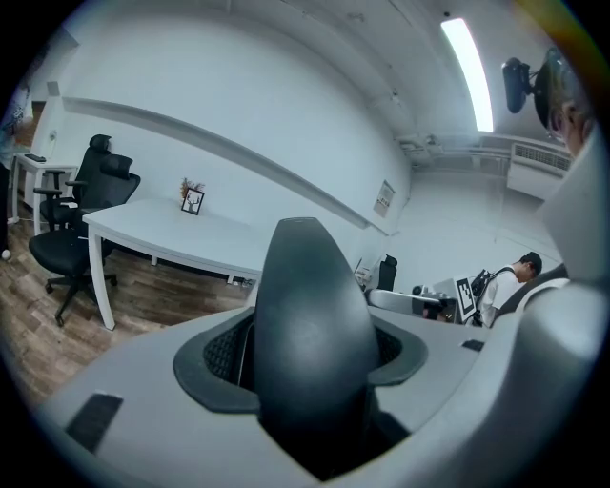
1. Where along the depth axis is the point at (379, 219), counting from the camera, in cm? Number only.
215.8
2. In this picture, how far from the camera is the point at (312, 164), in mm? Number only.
1375
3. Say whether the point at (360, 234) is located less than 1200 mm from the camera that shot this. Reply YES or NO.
NO
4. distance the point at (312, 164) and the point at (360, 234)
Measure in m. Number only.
1.385
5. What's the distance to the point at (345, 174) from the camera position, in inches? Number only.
62.8
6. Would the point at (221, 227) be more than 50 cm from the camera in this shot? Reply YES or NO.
YES
